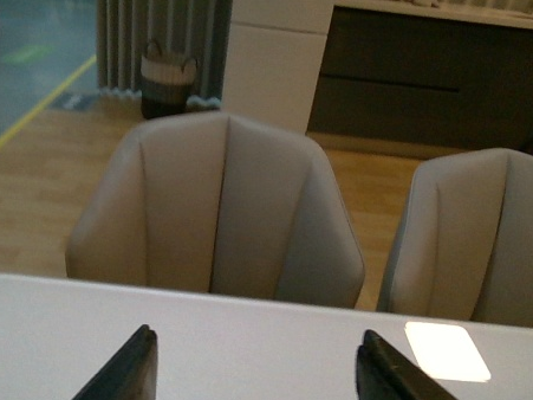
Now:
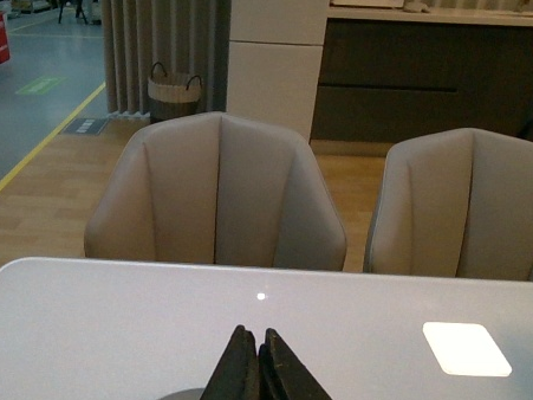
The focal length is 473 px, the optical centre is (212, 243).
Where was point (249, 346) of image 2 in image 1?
on the gripper
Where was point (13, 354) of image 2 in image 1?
out of view
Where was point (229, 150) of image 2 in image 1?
[237, 157]
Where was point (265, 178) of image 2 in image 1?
[275, 191]
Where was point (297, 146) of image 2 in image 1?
[313, 157]
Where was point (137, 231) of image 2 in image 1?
[127, 244]
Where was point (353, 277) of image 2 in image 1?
[372, 315]
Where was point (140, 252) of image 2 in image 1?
[129, 268]
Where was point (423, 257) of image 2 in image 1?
[443, 289]
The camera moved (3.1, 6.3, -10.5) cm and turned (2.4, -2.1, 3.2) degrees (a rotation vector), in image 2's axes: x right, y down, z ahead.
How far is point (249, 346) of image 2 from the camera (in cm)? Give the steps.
Match in image 1: it moves with the camera, so can't triangulate
Depth by eye ≈ 9.1 cm
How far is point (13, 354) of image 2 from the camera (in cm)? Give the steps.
Match in image 1: out of view, so can't triangulate
Depth by eye ≈ 59.8 cm
